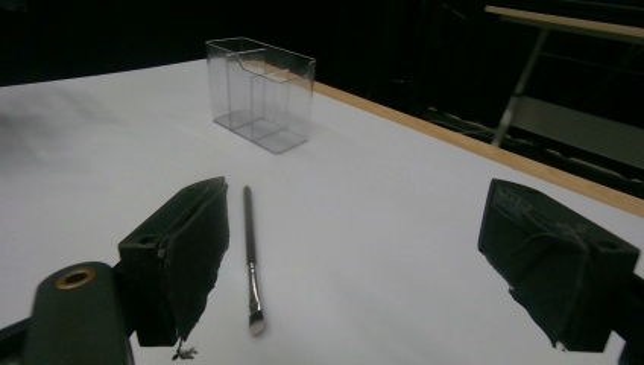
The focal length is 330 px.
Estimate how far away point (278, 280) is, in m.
0.237
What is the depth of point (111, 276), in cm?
6.0
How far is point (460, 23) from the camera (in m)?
1.693
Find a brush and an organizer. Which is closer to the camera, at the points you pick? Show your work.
Brush: at (251, 259), depth: about 25.2 cm
Organizer: at (262, 92), depth: about 35.7 cm
Depths: 25.2 < 35.7
Closer: brush
